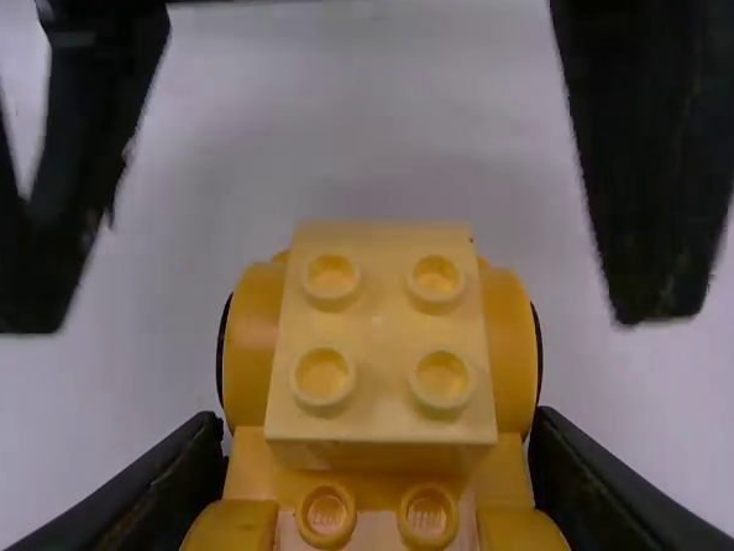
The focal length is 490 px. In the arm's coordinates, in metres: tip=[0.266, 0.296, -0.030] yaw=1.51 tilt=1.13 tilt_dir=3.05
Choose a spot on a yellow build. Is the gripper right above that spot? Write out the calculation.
Yellow build: at (379, 330)
Where the gripper would land: (377, 438)
Offset right in the picture ≈ -0.001 m
Offset up in the picture ≈ 0.009 m
Picture right, in the arm's axes = (cos(yaw), sin(yaw)) = (cos(1.51), sin(1.51)) = (0.061, 0.998)
Picture up, in the arm's axes = (-sin(yaw), cos(yaw)) = (-0.998, 0.061)
Move = offset right · picture right + offset up · picture up = -0.001 · (0.061, 0.998) + 0.009 · (-0.998, 0.061) = (-0.009, 0.000) m
Target = tip + move = (0.266, 0.296) + (-0.009, 0.000) = (0.257, 0.296) m
Distance to move = √((-0.009)² + 0.000²) = 0.009 m
Lined up (within 0.02 m)? 0.009 < 0.02, so yes
